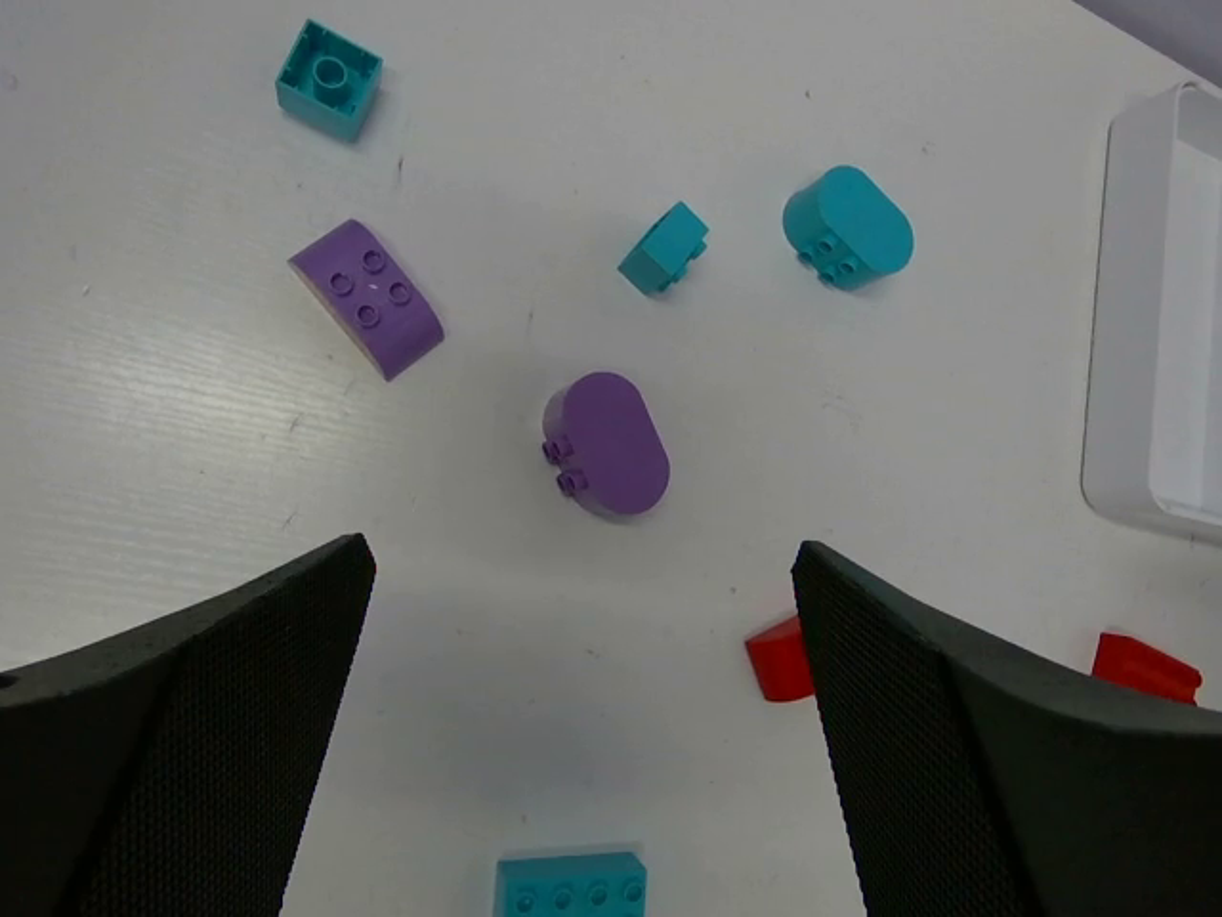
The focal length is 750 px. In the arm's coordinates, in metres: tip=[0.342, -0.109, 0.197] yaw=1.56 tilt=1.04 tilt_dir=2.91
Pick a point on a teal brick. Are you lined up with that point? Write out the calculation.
Teal brick: at (329, 77)
Spot straight below the gripper: (448, 551)
Gap right in the image ≈ -0.059 m
Gap up in the image ≈ 0.191 m
Image right, in the arm's axes = (cos(yaw), sin(yaw)) = (cos(1.56), sin(1.56)) = (0.011, 1.000)
Image up, in the arm's axes = (-sin(yaw), cos(yaw)) = (-1.000, 0.011)
Move = gap right * image right + gap up * image up = -0.059 * (0.011, 1.000) + 0.191 * (-1.000, 0.011) = (-0.192, -0.057) m
Target = tip + move = (0.342, -0.109) + (-0.192, -0.057) = (0.150, -0.166) m
Length of the move = sqrt((-0.192)^2 + (-0.057)^2) = 0.200 m
Lined up (within 0.02 m)? 0.200 >= 0.02, so no
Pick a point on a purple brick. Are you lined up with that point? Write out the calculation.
Purple brick: at (350, 272)
Spot straight below the gripper: (448, 551)
Gap right in the image ≈ -0.046 m
Gap up in the image ≈ 0.109 m
Image right, in the arm's axes = (cos(yaw), sin(yaw)) = (cos(1.56), sin(1.56)) = (0.011, 1.000)
Image up, in the arm's axes = (-sin(yaw), cos(yaw)) = (-1.000, 0.011)
Move = gap right * image right + gap up * image up = -0.046 * (0.011, 1.000) + 0.109 * (-1.000, 0.011) = (-0.110, -0.045) m
Target = tip + move = (0.342, -0.109) + (-0.110, -0.045) = (0.232, -0.154) m
Length of the move = sqrt((-0.110)^2 + (-0.045)^2) = 0.119 m
Lined up (within 0.02 m)? 0.119 >= 0.02, so no
